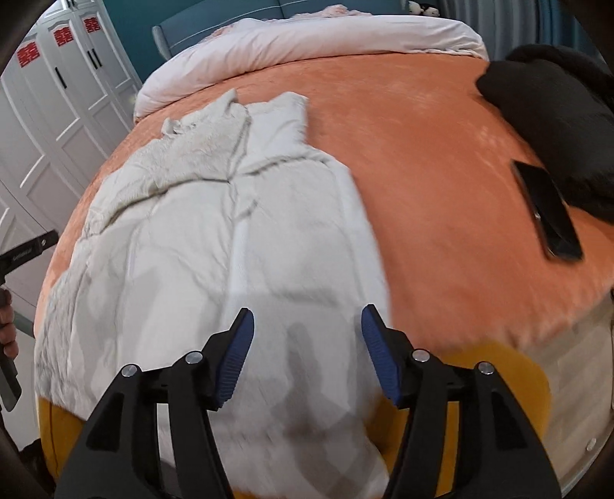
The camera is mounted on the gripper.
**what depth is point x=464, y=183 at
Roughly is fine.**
approximately 22 cm

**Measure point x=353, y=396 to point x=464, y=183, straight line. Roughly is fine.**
approximately 25 cm

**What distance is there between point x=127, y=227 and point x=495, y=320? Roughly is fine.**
approximately 43 cm

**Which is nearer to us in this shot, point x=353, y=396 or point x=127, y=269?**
point x=353, y=396

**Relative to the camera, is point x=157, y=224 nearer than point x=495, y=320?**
no

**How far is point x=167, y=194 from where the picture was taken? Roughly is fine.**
approximately 27 cm

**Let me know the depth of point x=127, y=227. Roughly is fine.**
approximately 25 cm

